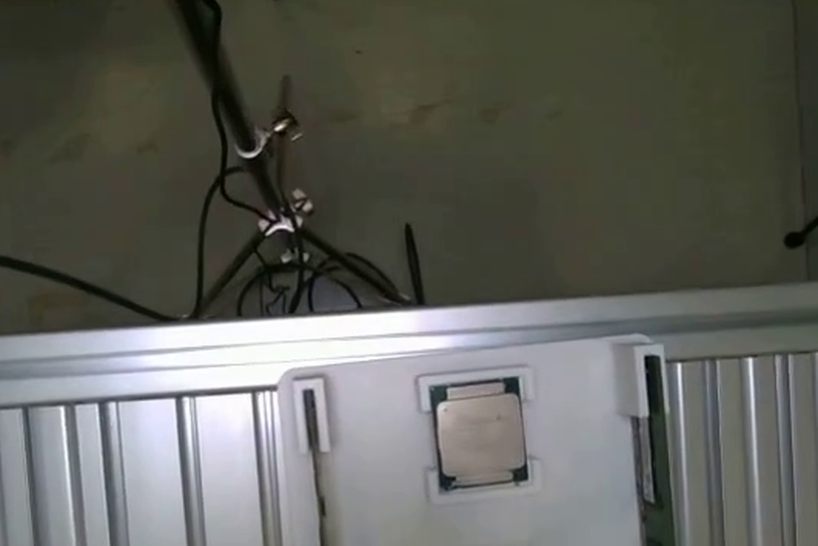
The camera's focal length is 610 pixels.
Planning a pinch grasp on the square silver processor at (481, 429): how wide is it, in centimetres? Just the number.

4.2

